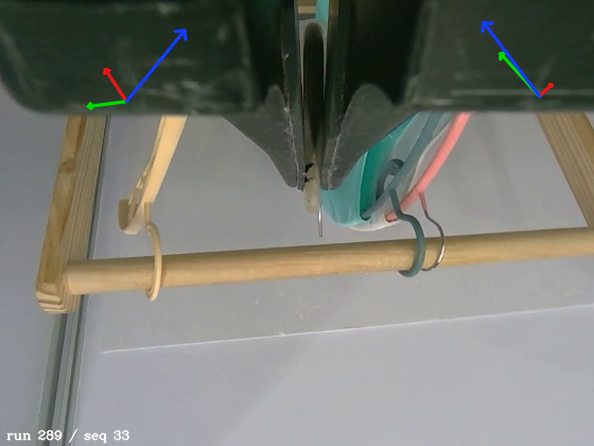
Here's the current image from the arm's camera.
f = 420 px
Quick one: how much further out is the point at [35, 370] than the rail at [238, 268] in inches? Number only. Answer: 7.7
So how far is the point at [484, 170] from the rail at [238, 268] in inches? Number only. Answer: 19.0
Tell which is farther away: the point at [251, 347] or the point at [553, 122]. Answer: point at [251, 347]
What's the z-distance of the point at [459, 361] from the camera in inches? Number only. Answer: 21.8
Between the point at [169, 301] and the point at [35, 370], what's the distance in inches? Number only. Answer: 7.3
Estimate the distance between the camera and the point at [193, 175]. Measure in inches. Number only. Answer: 27.8
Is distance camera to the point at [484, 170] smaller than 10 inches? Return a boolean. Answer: false
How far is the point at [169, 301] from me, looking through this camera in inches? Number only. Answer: 24.2
